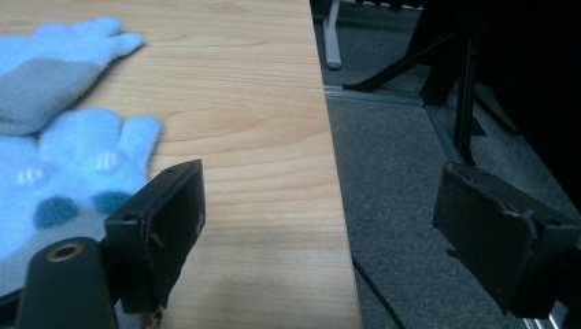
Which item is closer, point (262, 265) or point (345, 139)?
point (262, 265)

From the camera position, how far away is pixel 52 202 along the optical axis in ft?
0.376

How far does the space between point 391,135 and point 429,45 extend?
0.378m

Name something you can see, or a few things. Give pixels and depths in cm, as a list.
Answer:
- grey floor (413, 170): 103.0 cm

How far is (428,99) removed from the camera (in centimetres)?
127.7

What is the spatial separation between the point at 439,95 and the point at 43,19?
1.315 m

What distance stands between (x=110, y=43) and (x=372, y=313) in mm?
746

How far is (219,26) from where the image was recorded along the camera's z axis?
258 mm

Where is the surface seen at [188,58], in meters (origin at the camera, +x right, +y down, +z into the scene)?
(-0.075, -0.078, 0.218)

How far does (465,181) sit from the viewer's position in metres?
0.080

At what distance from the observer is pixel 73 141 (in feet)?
0.459

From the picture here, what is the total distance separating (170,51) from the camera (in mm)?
222

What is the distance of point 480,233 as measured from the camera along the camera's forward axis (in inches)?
2.93

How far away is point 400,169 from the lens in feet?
3.382

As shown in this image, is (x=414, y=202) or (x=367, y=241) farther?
(x=414, y=202)

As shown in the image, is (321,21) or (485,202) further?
(321,21)

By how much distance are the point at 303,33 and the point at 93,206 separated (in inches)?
8.61

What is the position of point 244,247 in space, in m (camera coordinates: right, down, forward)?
(-0.019, 0.035, 0.125)
